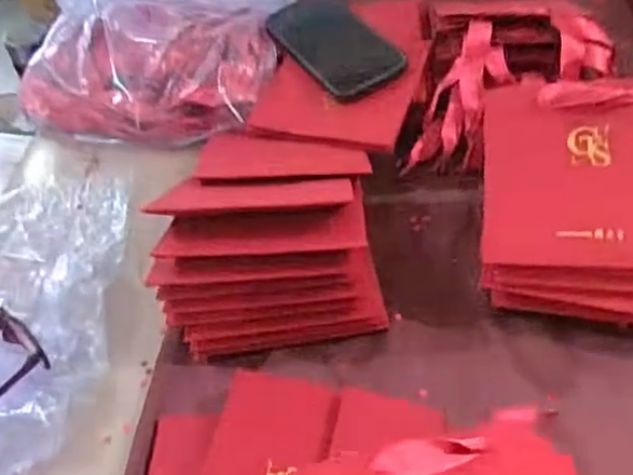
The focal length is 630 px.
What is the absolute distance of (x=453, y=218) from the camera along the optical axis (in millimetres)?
522

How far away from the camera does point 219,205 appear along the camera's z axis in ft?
1.50

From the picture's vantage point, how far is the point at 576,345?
1.425 ft

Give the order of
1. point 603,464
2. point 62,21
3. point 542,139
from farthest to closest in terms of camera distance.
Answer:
point 62,21, point 542,139, point 603,464

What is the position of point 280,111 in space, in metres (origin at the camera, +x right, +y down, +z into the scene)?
(-0.032, -0.116, 0.587)

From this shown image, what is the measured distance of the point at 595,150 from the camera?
440 mm

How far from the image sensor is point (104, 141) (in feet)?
2.12

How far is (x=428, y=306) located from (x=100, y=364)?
243 mm

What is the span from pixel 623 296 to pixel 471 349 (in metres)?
0.11

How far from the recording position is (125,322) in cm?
48.0

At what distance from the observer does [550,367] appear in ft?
1.39

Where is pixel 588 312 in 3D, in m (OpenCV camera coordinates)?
(0.193, 0.053, 0.443)

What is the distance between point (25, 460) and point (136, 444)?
7.0cm

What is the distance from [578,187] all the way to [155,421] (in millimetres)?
332

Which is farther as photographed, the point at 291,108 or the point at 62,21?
the point at 62,21

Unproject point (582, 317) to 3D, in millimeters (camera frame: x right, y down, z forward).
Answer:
(191, 58, 446)

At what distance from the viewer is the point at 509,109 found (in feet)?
1.50

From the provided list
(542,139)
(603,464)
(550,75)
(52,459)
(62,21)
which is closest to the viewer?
(603,464)

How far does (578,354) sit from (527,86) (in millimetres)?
195

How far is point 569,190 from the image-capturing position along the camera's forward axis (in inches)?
17.37

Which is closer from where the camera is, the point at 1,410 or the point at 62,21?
the point at 1,410

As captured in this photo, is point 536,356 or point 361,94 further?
point 361,94

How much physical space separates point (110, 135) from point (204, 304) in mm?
280
